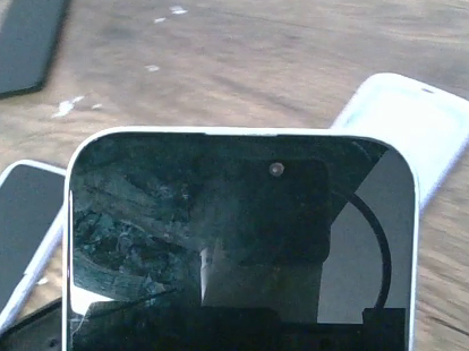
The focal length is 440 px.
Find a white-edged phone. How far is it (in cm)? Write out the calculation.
Location: (428, 122)
Endpoints: (358, 90), (455, 161)
Span in pixels = √((455 - 358)² + (161 - 90)²) = 120 px
Real span ≈ 8.2 cm
Distance = focal length × real span / span in pixels = 440 × 8.2 / 120 = 30.1 cm
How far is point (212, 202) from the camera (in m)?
0.09
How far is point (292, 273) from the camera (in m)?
0.09
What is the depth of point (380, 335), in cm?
8.6
